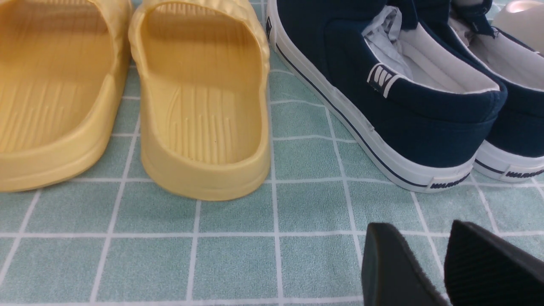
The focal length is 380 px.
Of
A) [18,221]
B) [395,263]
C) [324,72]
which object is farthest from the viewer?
[324,72]

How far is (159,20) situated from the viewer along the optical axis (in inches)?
15.36

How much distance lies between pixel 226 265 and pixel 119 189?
102 millimetres

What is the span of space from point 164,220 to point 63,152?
0.084 metres

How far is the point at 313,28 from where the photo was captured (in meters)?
0.333

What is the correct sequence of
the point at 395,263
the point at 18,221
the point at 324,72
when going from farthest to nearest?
the point at 324,72, the point at 18,221, the point at 395,263

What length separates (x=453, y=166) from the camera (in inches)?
11.48

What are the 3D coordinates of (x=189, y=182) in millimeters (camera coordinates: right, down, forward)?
(-60, 17, 270)

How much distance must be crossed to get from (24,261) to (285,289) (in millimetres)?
170

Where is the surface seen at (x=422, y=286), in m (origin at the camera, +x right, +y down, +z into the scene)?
(0.032, 0.028, 0.083)

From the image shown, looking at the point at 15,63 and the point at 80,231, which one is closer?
the point at 80,231

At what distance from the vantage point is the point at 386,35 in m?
0.343

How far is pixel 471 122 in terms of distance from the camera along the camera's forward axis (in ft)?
0.847

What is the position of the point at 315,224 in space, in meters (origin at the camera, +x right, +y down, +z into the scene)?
(0.031, 0.050, 0.288)

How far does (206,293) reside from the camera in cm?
24.8

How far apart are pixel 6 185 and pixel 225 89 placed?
0.184 m

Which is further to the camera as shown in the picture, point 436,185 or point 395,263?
point 436,185

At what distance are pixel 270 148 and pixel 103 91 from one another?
13.9 centimetres

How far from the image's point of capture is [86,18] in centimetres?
39.0

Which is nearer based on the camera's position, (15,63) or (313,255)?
(313,255)

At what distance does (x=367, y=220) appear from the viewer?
0.296 meters

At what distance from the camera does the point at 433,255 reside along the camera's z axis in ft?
0.932

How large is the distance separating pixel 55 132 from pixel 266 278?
20.2 cm
